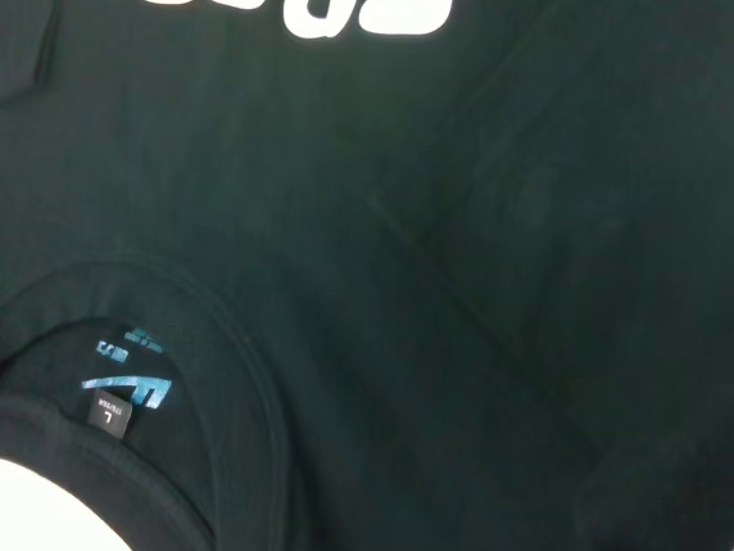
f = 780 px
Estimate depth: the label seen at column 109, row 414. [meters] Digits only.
0.280
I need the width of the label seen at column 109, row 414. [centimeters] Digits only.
1.2
